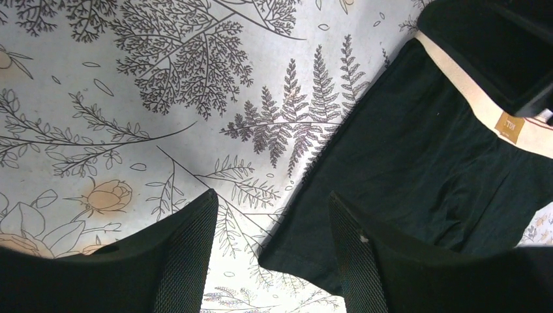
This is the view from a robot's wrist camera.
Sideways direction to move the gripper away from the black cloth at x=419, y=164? left
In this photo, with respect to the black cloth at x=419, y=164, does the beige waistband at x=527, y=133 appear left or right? right
